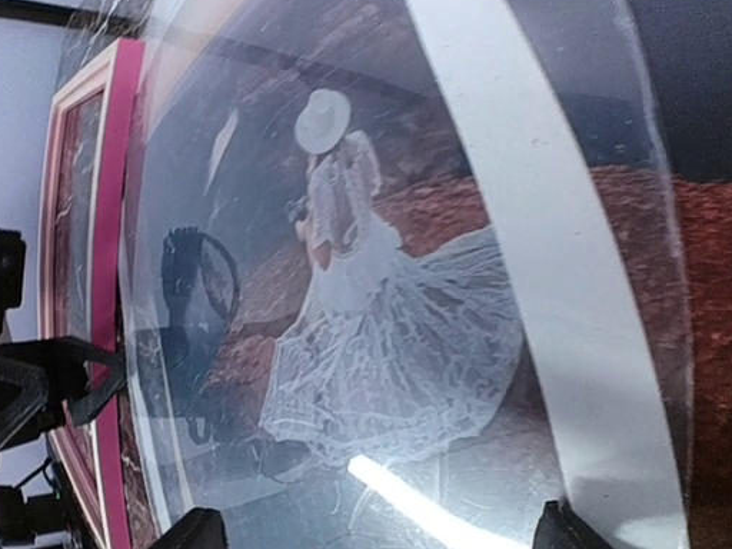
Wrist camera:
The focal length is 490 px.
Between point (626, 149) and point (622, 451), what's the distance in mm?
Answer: 60 mm.
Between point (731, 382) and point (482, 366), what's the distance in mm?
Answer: 56 mm.
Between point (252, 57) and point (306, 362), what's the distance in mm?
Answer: 120 mm.
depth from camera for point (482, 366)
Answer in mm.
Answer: 109 mm.
